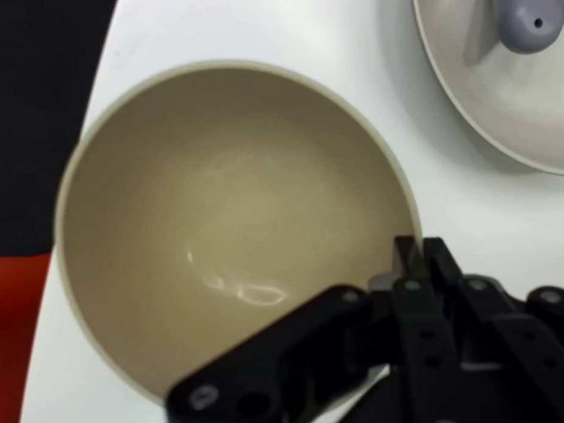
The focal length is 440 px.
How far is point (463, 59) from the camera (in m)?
0.26
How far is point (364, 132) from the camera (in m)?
0.18
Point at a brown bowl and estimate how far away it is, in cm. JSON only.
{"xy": [225, 181], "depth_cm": 22.9}
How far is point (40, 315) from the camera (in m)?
0.26
